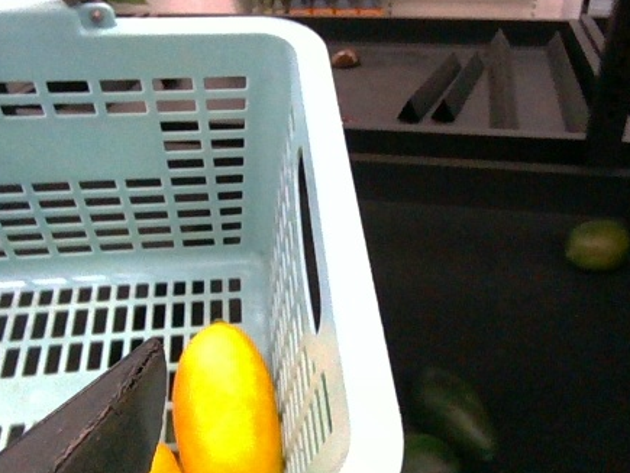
Prompt: Less than 67 cm from the camera: is that where the point at (171, 25) is? Answer yes or no.
Response: yes

Prompt: The point at (251, 440) closer than 70 cm to the lens? Answer yes or no.
Response: yes

Prompt: I want the depth gap: how far behind the point at (89, 437) is the point at (206, 284)?
Response: Roughly 34.8 cm farther from the camera.

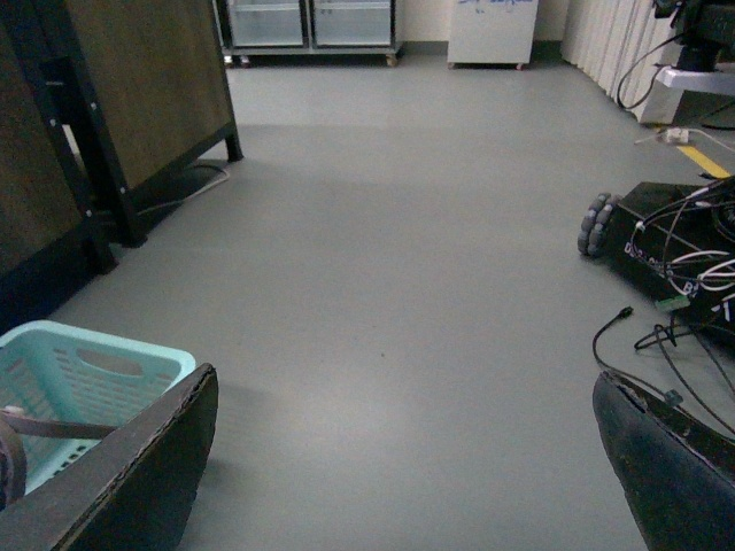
Prompt: Less than 200 cm from the camera: is that where the point at (102, 119) is? Answer yes or no.
Response: yes

Prompt: The point at (362, 428) closer than 120 cm to the lens? Answer yes or no.
Response: yes

